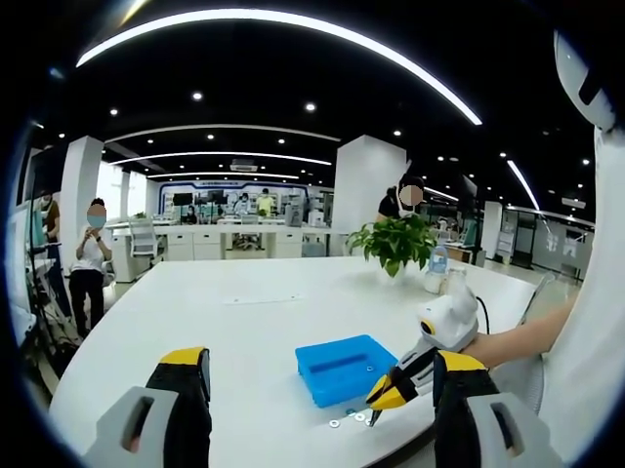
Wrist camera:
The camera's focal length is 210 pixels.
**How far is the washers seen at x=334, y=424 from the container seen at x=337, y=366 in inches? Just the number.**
5.8

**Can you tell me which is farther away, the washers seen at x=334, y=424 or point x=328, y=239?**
point x=328, y=239

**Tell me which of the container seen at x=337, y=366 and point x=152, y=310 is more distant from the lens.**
point x=152, y=310

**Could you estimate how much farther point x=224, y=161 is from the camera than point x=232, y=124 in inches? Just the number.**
84.6

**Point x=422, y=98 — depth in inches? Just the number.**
74.0

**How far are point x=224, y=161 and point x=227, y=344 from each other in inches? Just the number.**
240.3

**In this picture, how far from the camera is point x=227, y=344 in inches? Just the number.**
16.1

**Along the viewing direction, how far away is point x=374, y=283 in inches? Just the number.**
36.6

